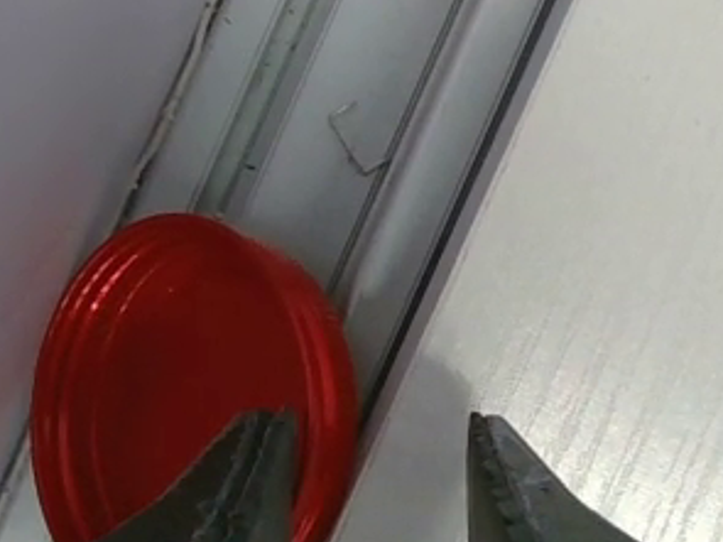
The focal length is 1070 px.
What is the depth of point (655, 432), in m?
0.17
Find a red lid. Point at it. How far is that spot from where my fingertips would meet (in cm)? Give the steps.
Where the fingertips would meet: at (386, 441), depth ≈ 14.9 cm
Red lid: at (189, 337), depth ≈ 15.9 cm
Forward = object depth - fingertip depth = 15.9 - 14.9 = 1.0 cm
Right of the fingertips ≈ -2.9 cm
Down from the fingertips ≈ -1.4 cm
Total distance = √(forward² + right² + down²) = √(1.0² + (-2.9)² + (-1.4)²) = 3.4 cm
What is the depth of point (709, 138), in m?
0.16
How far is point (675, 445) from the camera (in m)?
0.17
